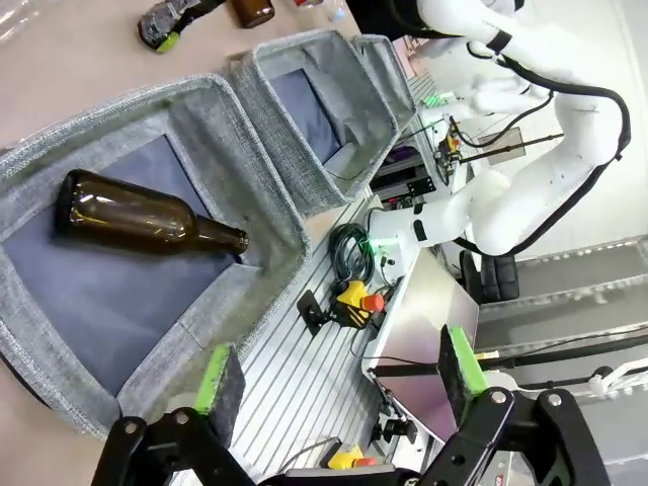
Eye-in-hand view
[request] What's the z-distance of the spot at pixel (341, 332) from the camera?
Options: 32.1 in | 19.8 in
[reply] 32.1 in
[request] What's the z-distance of the spot at pixel (168, 36) from the camera?
Options: 12.8 in | 49.5 in | 31.6 in | 20.1 in
[reply] 12.8 in
[request] What's the z-distance of the spot at pixel (65, 255) from the camera?
Options: 20.1 in | 42.4 in | 9.5 in
[reply] 9.5 in
